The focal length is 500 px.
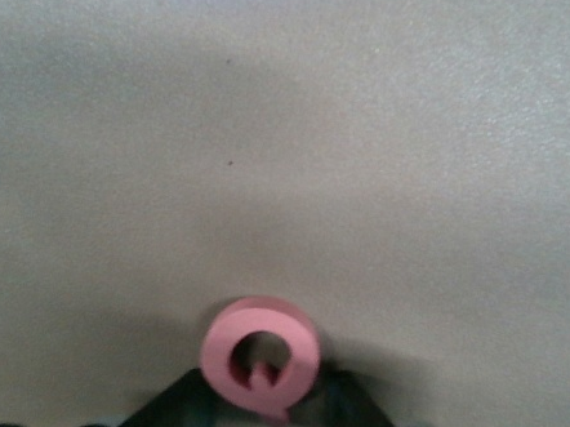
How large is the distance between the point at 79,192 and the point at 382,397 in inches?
4.10

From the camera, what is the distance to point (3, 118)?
0.132 meters

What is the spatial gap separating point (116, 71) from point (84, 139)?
0.78 inches

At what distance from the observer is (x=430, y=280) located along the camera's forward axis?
13.9cm

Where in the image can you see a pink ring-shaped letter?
(261,319)

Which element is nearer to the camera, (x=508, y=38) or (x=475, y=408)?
(x=508, y=38)

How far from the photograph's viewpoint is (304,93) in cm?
12.8

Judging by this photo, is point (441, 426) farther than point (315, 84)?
Yes

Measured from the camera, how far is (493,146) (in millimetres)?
130

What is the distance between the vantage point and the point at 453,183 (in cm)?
13.2

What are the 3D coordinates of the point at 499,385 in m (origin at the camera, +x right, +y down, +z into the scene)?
(0.064, 0.051, 0.145)

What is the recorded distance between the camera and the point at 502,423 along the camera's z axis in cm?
14.8

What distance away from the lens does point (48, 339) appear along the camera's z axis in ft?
0.478

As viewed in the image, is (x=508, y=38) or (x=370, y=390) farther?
(x=370, y=390)

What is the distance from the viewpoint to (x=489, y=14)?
123 mm

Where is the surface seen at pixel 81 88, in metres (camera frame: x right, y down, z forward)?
(-0.052, -0.032, 0.130)

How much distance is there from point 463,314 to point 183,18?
110 mm
